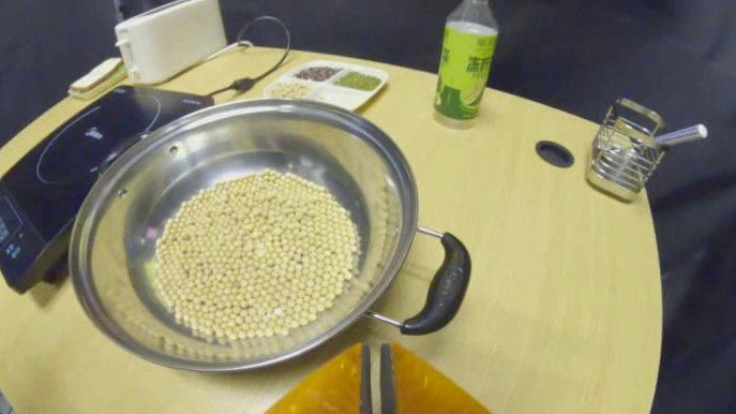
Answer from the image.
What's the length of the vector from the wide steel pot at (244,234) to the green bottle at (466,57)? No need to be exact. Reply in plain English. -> Straight-line distance, the wide steel pot at (244,234) to the green bottle at (466,57): 0.32 metres.
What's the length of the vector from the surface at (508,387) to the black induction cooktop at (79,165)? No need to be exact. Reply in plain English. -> Straight-line distance, the surface at (508,387) to the black induction cooktop at (79,165): 0.49 metres.
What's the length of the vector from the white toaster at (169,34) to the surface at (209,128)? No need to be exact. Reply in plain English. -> Straight-line distance, the white toaster at (169,34) to the surface at (209,128): 0.41 metres.
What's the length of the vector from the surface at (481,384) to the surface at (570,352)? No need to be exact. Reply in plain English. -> Straight-line distance, the surface at (481,384) to the surface at (570,352): 0.08 metres.
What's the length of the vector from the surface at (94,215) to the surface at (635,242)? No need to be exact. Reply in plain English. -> Straight-line distance, the surface at (94,215) to the surface at (635,242): 0.52 metres.
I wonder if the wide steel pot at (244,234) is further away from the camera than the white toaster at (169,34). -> No.
